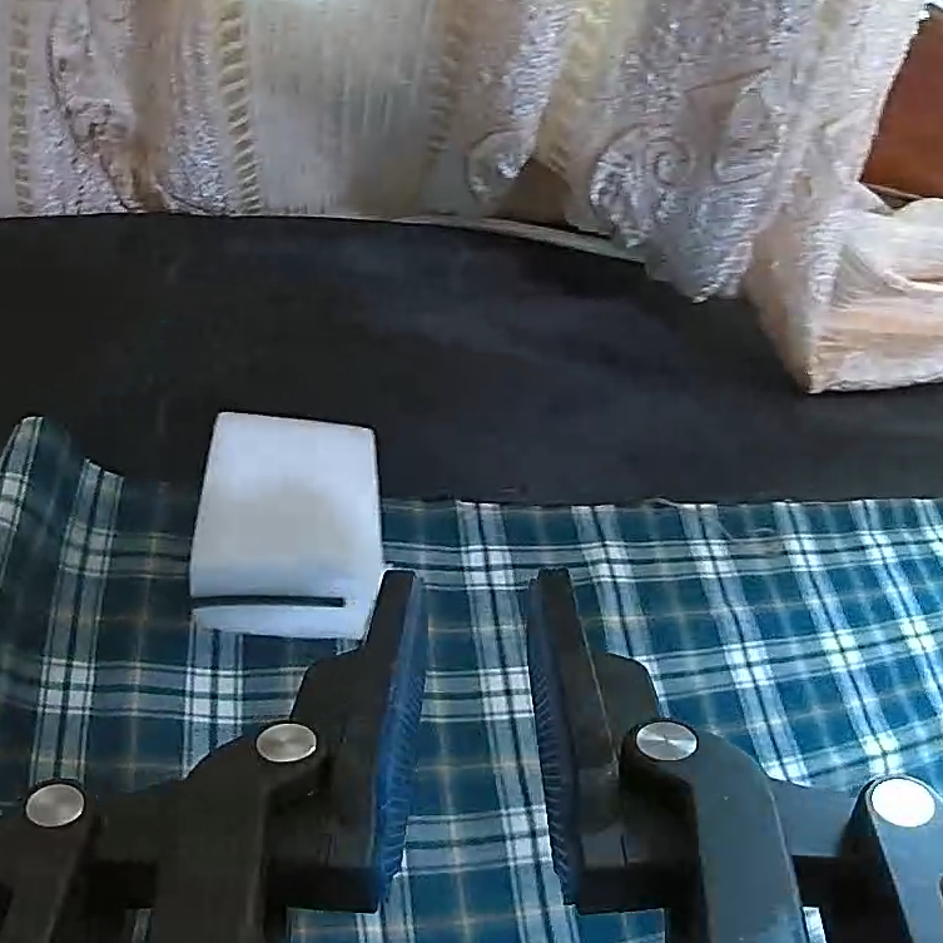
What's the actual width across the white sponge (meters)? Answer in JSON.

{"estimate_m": 0.045}

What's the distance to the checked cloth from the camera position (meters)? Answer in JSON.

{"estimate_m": 0.158}

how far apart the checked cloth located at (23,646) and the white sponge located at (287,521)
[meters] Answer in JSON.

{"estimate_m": 0.076}

